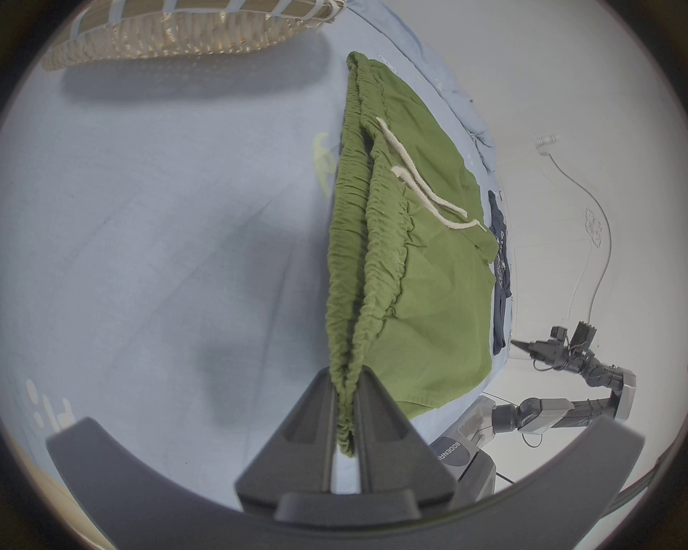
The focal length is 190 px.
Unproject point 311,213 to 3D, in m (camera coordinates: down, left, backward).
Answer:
(-0.038, 0.021, -0.113)

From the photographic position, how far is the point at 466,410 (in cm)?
34.2

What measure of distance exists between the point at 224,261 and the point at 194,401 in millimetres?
71

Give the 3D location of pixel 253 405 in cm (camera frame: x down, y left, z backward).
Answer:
(6.9, 4.9, -8.0)

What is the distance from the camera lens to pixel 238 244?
85mm

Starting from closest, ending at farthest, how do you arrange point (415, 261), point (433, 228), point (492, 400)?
point (415, 261) → point (433, 228) → point (492, 400)

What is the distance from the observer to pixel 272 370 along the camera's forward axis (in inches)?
3.52

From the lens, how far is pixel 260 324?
8.9cm

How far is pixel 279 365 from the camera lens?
92 millimetres

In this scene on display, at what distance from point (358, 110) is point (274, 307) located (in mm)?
177

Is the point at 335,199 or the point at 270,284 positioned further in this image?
the point at 335,199

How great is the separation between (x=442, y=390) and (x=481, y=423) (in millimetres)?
404

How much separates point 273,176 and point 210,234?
0.049 m

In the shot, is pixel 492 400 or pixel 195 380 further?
pixel 492 400

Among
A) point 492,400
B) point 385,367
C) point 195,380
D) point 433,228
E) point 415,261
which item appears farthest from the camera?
point 492,400

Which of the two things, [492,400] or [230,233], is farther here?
[492,400]

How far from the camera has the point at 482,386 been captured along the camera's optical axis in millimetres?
414

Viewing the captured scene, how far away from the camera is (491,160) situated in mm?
693

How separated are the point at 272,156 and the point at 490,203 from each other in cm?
81.7

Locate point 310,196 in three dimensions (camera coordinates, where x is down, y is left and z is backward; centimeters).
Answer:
(-5.0, 2.2, -11.3)

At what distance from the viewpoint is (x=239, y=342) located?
81mm

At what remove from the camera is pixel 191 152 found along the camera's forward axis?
0.224 ft

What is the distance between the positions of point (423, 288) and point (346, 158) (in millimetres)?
118
